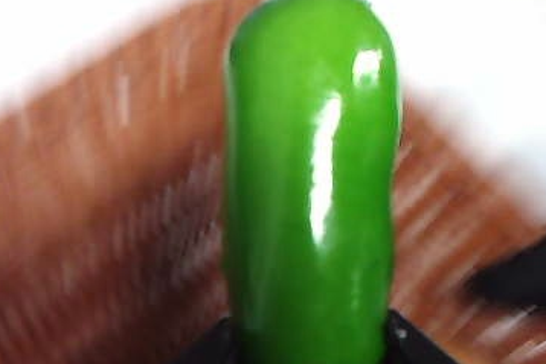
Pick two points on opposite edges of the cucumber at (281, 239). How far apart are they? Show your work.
Actual span ~ 2.8 cm
Edge pixels: (222, 241), (392, 236)
Span in the image = sqrt((392 - 222)**2 + (241 - 236)**2) = 170 px
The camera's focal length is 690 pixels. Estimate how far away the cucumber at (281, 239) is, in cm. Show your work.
Distance from the camera = focal length * actual span / span in the image = 690 * 2.8 / 170 = 11.4 cm
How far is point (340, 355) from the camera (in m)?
0.111
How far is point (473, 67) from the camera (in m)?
0.447
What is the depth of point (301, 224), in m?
0.106
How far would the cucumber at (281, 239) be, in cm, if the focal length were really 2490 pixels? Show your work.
Distance from the camera = focal length * actual span / span in the image = 2490 * 2.8 / 170 = 41.0 cm
